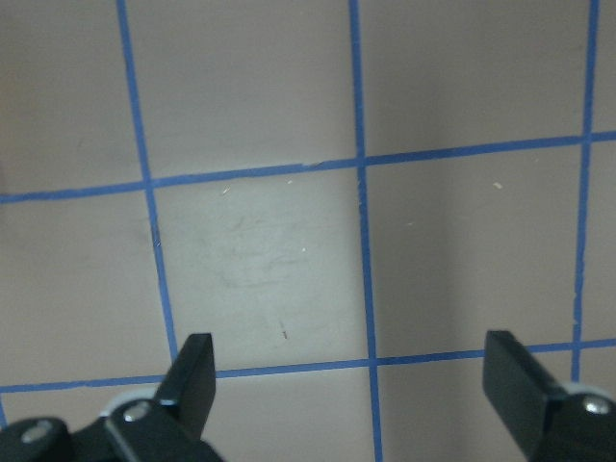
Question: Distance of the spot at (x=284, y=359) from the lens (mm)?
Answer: approximately 549 mm

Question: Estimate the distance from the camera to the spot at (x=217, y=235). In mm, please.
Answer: approximately 517 mm

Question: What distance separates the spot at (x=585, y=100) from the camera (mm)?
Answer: approximately 471 mm

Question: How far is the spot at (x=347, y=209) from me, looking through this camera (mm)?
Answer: approximately 505 mm

